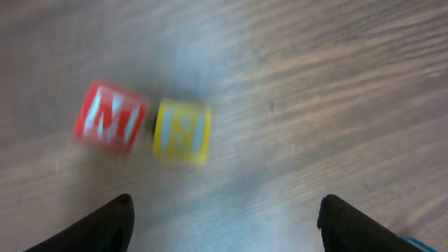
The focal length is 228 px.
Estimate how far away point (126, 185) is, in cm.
15.2
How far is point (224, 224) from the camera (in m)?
0.169
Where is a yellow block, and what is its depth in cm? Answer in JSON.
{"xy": [182, 131], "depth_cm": 12.7}
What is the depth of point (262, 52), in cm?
16.5
